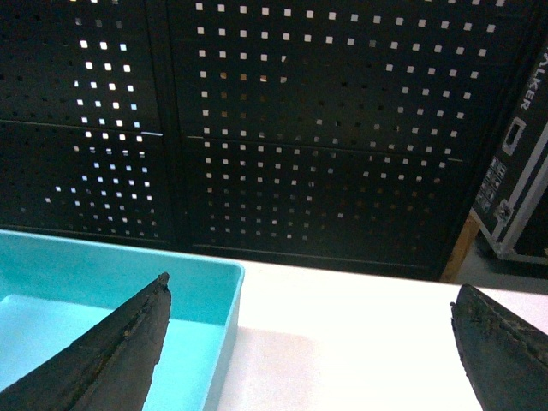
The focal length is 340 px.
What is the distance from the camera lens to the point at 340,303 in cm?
46.6

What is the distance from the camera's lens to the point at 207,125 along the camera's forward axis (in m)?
0.69

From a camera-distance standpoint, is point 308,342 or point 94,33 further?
point 94,33

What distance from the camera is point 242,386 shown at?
1.200ft

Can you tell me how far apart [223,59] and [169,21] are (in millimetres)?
107

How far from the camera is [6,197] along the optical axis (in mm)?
826

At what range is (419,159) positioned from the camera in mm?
695

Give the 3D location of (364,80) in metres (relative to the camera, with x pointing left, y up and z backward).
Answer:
(-0.152, 0.240, -0.618)

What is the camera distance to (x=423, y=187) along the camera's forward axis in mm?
727

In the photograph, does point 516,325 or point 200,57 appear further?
point 200,57

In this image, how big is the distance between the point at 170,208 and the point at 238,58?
0.38m

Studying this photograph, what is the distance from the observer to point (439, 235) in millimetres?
787

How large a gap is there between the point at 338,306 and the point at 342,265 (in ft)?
1.31

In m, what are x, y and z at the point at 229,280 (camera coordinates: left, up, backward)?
(0.056, -0.075, -0.377)

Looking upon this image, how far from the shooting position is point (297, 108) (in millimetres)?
656

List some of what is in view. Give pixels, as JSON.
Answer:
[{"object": "tub", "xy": [103, 282]}]

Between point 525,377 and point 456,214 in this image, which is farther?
point 456,214

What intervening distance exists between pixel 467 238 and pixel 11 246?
0.95m
